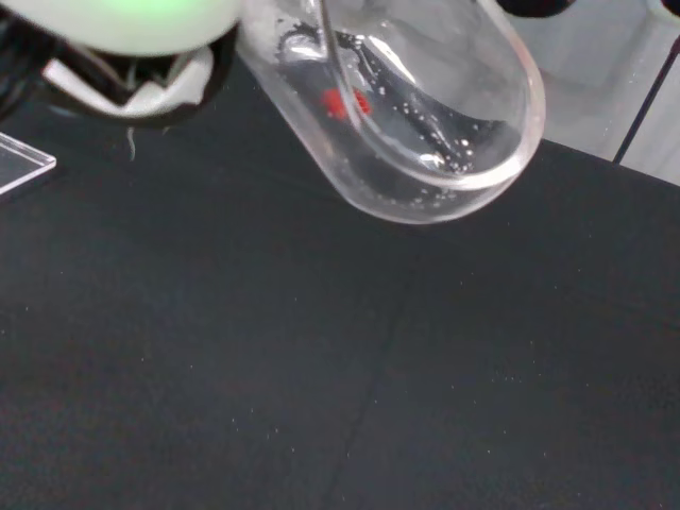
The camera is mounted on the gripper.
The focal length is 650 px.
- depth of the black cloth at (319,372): 418mm
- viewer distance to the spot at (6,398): 350mm
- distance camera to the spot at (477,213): 631mm
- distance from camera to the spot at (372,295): 492mm
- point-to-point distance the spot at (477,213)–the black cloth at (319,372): 283mm
